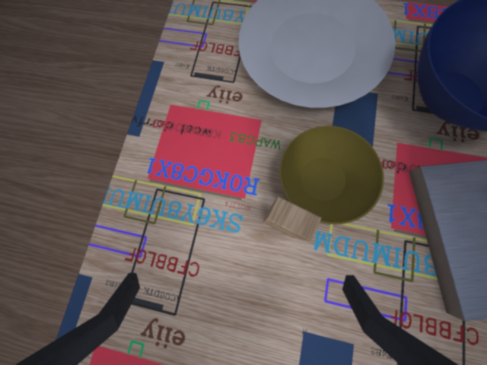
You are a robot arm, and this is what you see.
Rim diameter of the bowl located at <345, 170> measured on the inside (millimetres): 93
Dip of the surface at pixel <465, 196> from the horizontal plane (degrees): 0
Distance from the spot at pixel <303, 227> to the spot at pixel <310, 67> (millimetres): 206
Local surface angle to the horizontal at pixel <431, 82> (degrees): 76
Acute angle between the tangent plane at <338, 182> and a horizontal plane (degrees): 0
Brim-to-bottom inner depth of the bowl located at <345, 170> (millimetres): 24
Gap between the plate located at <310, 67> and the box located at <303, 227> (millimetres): 114
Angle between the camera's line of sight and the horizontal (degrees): 77
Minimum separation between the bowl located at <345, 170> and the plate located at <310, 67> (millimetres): 31
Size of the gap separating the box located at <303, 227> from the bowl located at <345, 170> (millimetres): 4
